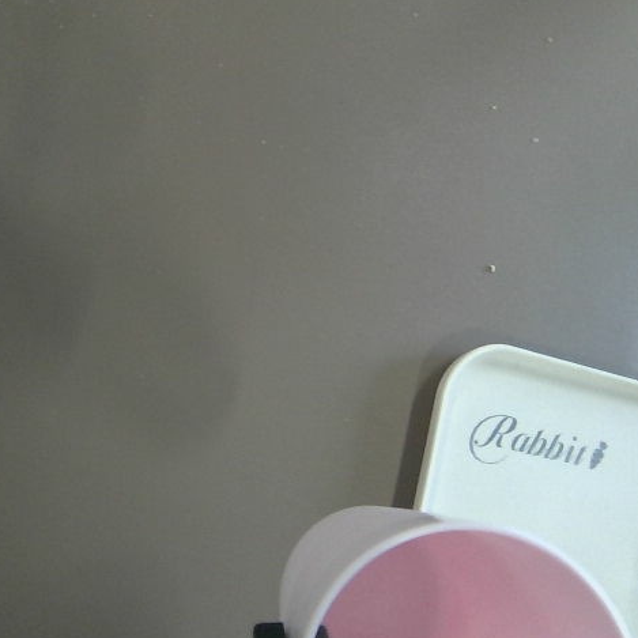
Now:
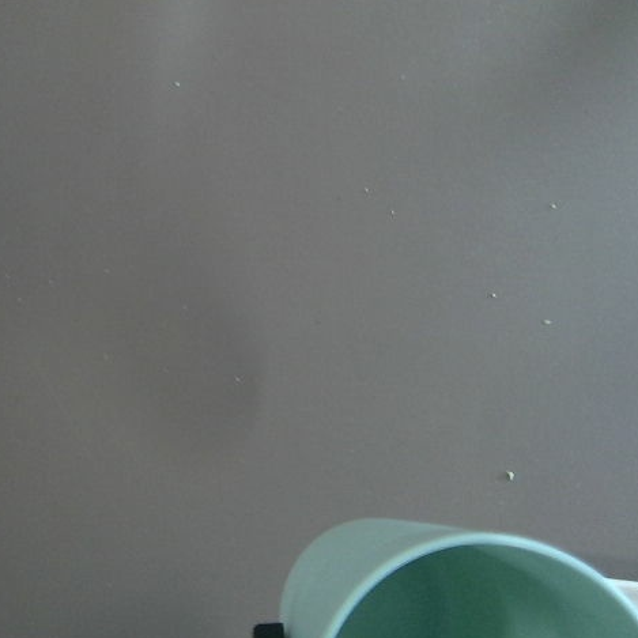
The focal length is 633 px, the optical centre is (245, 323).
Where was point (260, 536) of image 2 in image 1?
[270, 285]
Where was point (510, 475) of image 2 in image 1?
[492, 268]
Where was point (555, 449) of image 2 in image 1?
[529, 250]
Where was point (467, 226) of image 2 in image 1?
[475, 42]
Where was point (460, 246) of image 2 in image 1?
[468, 59]
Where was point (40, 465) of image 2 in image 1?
[68, 187]
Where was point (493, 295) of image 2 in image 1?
[491, 107]
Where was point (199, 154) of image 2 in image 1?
out of view
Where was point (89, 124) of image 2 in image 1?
out of view
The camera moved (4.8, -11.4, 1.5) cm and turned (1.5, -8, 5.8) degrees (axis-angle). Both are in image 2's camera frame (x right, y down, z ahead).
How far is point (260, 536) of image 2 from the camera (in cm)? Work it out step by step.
In image 1: (270, 285)
Lens distortion: small
With the camera's turn undone = (270, 285) rotated by (-1.5, 8, -5.8) degrees = (356, 294)
Shift in y = 294 - 536 = -242 px
Pixels from centre = 294 - 323 = -29 px
Depth = (focal length * move down - pixels from centre * move ahead) / shift = (633 * (-11.4) - (-29) * 1.5) / (-242) = (-7216.2 - (-43.5)) / (-242) = -7172.7 / (-242) = 29.6 cm
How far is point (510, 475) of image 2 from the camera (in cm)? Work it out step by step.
In image 1: (492, 268)
Lens distortion: small
With the camera's turn undone = (492, 268) rotated by (-1.5, 8, -5.8) degrees = (593, 251)
Shift in y = 251 - 475 = -224 px
Pixels from centre = 251 - 323 = -72 px
Depth = (focal length * move down - pixels from centre * move ahead) / shift = (633 * (-11.4) - (-72) * 1.5) / (-224) = (-7216.2 - (-108)) / (-224) = -7108.2 / (-224) = 31.7 cm
